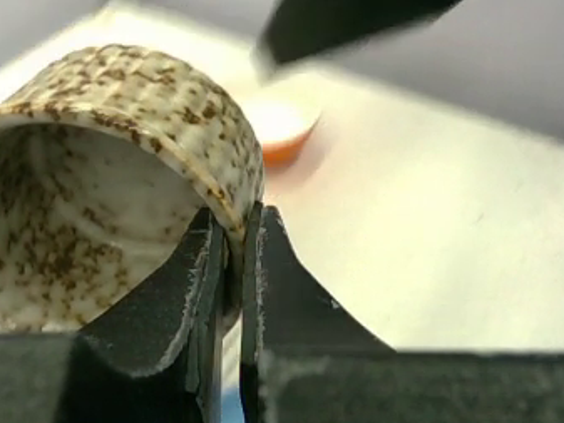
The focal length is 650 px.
What's the camera-distance offset of pixel (390, 218) beyond pixel (278, 243), in centimetres? Format: JSON
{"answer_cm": 48.9}

What's the camera-distance offset of pixel (497, 163) beyond pixel (489, 259), in centimetres? Format: JSON
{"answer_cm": 9.4}

What's the camera-distance offset of pixel (380, 147) beyond pixel (390, 290), in centimetres? Format: JSON
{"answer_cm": 12.8}

What's the distance to pixel (446, 278) from the camera position, in centimetres? Format: JSON
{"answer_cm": 56.3}

